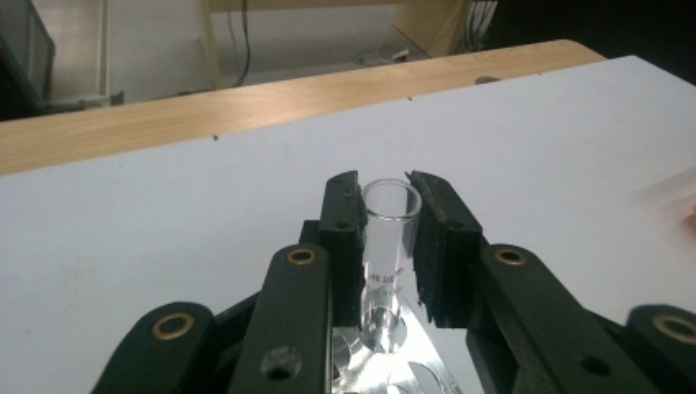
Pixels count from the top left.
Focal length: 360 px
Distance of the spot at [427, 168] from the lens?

About 304 mm.

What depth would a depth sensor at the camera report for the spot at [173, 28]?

About 1900 mm.

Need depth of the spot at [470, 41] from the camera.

About 1729 mm.

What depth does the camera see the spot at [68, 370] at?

About 175 mm.

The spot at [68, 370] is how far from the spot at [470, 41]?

About 1915 mm.

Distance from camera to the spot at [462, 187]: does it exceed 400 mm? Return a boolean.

False

